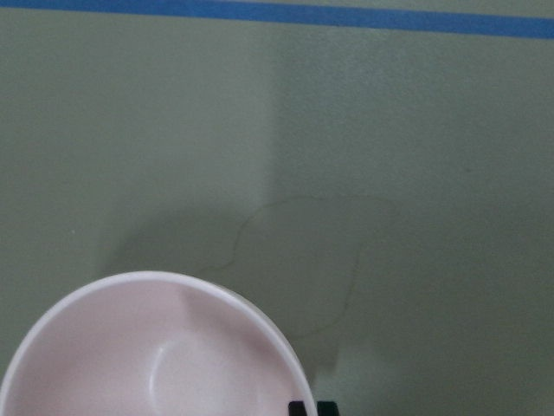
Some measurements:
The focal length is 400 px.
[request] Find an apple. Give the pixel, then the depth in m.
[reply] not in frame
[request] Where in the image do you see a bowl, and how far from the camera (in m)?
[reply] (130, 355), 0.187 metres
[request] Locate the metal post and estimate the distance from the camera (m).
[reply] not in frame
